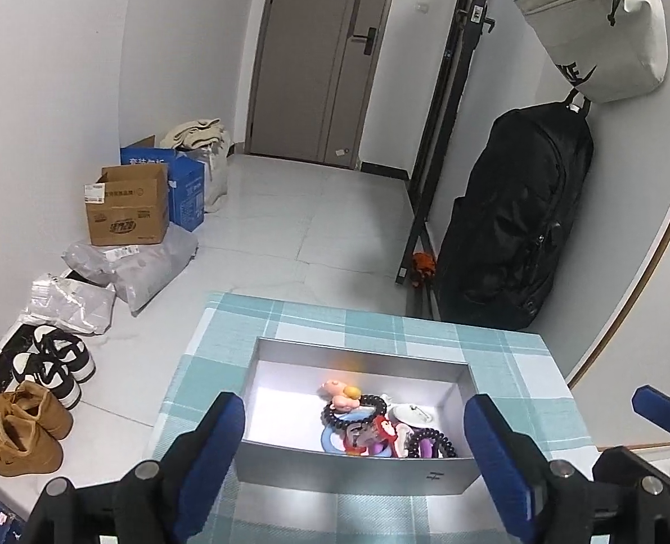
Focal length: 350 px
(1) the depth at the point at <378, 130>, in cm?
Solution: approximately 233.8 cm
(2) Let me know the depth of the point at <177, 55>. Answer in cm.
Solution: approximately 126.3 cm
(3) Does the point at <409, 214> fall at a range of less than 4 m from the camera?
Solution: yes
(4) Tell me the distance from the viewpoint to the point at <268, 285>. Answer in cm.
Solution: approximately 115.5 cm
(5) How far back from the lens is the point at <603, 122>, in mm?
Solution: approximately 414 mm
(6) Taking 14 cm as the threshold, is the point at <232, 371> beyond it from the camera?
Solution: yes
